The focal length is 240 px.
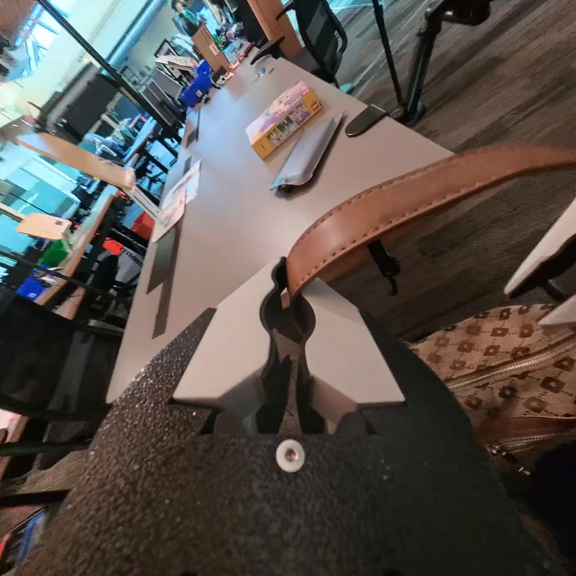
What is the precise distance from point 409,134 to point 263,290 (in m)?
0.407

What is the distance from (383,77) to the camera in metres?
1.972

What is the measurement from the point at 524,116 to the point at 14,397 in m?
2.415

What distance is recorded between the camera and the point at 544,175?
0.977 meters

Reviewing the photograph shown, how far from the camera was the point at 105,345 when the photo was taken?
1.260 m

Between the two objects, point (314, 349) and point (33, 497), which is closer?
point (314, 349)

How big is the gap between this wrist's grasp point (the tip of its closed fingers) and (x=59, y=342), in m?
1.414

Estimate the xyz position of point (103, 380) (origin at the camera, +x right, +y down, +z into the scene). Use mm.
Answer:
(-866, 435, 1131)

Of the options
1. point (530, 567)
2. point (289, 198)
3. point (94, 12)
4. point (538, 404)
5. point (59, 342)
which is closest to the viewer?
point (530, 567)

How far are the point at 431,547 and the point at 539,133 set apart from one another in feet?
5.465

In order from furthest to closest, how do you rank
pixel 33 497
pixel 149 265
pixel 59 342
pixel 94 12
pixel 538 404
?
pixel 94 12
pixel 33 497
pixel 59 342
pixel 149 265
pixel 538 404

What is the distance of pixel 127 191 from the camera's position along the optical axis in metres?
0.732

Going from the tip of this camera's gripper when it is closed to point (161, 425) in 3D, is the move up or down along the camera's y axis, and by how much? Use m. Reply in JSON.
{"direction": "down", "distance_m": 0.048}

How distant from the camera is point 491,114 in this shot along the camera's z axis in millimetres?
1253

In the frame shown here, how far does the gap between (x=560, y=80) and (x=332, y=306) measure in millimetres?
1893

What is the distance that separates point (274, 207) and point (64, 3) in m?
8.066

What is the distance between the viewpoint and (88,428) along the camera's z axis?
1018mm

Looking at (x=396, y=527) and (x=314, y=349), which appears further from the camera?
(x=314, y=349)

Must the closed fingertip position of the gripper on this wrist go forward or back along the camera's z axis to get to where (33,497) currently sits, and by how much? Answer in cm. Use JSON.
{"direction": "forward", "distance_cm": 110.9}

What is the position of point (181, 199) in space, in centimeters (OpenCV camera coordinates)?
(-39.0, -32.3, 88.6)

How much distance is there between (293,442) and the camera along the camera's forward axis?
0.052 metres

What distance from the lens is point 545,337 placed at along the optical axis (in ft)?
0.812

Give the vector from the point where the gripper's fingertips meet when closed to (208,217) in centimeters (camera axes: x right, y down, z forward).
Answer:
(-22.3, -18.2, 52.4)

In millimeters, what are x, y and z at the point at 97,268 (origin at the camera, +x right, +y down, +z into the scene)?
(-2013, -208, 2556)

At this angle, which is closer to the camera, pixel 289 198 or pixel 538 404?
pixel 538 404

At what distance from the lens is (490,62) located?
1.426 m

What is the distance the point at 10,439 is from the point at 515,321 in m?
1.814
